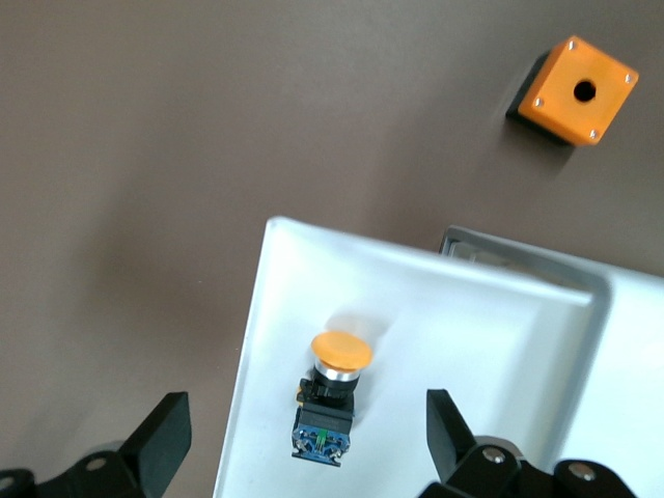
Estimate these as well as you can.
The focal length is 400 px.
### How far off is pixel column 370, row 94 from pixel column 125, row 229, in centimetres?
Best guess: 32.4 cm.

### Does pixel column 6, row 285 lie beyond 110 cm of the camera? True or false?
false

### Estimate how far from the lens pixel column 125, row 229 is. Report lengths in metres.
The depth is 0.470 m.

